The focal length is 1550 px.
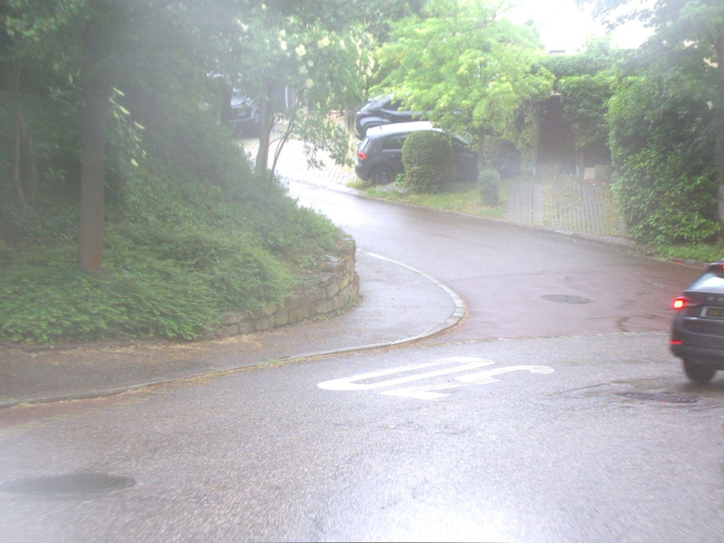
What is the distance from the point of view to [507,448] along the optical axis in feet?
37.4

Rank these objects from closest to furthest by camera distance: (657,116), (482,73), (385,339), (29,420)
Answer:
(29,420) → (385,339) → (657,116) → (482,73)

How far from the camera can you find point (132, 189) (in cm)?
2125

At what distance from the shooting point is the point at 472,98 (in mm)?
36007

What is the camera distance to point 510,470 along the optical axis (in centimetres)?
1032

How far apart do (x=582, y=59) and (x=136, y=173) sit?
20.9 metres

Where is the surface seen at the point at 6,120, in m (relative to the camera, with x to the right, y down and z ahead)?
(-4.81, -2.03, 21.02)

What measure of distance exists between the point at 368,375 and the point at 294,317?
14.0ft

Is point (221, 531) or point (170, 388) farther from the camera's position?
point (170, 388)

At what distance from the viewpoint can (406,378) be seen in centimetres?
1590

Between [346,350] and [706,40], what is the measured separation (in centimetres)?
1917

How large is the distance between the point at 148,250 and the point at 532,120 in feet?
73.3

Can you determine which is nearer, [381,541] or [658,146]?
[381,541]

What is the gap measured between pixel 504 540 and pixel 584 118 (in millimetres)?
31787

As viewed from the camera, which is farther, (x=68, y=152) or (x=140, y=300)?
(x=68, y=152)

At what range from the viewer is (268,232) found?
22.8 metres

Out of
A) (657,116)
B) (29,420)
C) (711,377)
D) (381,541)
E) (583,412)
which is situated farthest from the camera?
(657,116)

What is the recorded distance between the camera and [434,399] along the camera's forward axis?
47.3 feet

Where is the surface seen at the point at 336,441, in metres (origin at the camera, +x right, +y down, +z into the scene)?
(-0.19, 1.27, 11.66)

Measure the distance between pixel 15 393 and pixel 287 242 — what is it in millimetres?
9355

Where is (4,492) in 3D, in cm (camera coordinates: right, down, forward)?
(-212, 131, 924)

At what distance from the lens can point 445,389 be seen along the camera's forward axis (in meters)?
15.4

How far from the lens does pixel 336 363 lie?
17.2 meters
